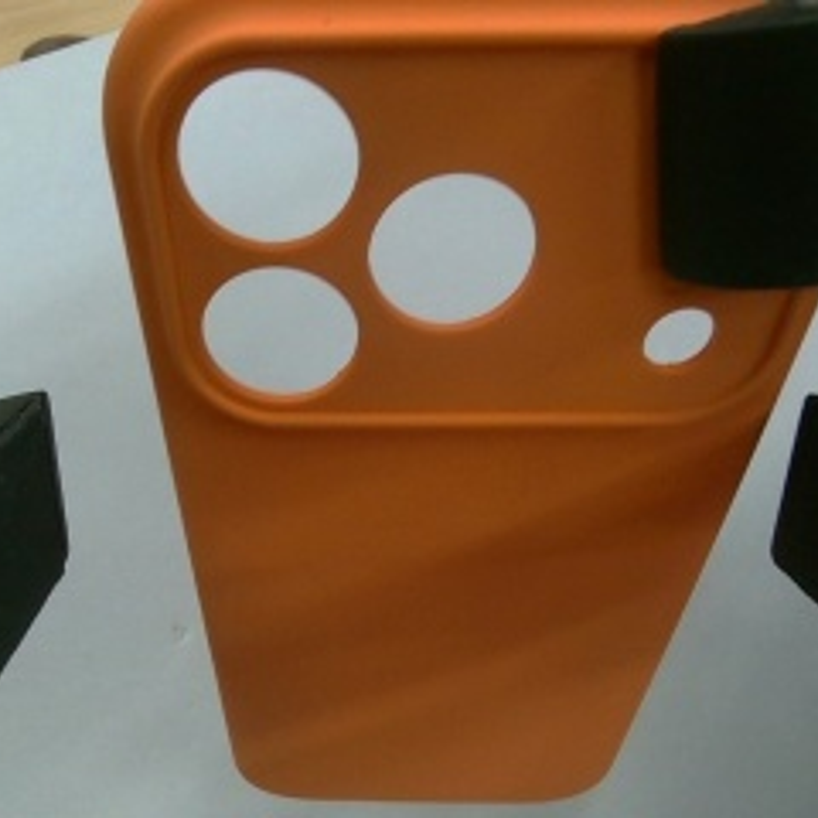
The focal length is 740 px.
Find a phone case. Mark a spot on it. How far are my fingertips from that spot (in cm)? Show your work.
Where the fingertips would meet: at (406, 422), depth ≈ 11.2 cm
Phone case: at (437, 564), depth ≈ 8.8 cm
Ahead = object depth - fingertip depth = 8.8 - 11.2 = -2.4 cm
Right of the fingertips ≈ 0.2 cm
Down from the fingertips ≈ 1.6 cm
Distance = √(ahead² + right² + down²) = √((-2.4)² + 0.2² + 1.6²) = 2.9 cm
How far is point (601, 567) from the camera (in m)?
0.088
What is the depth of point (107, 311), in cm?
26.4
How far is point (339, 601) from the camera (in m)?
0.092
